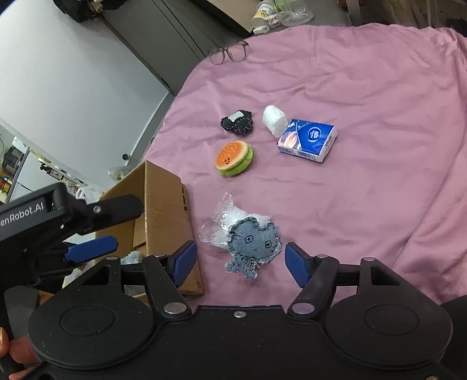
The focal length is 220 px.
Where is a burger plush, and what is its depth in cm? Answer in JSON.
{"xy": [233, 158], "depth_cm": 31.4}
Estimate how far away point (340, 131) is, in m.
0.274
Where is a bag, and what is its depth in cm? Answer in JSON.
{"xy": [225, 219], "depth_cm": 27.9}
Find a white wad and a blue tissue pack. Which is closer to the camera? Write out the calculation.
White wad: pixel (274, 120), depth ≈ 31.1 cm
Blue tissue pack: pixel (308, 139), depth ≈ 27.0 cm
Compare the depths: 27.0 < 31.1
Closer: blue tissue pack
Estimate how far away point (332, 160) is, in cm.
26.3
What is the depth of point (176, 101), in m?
0.543
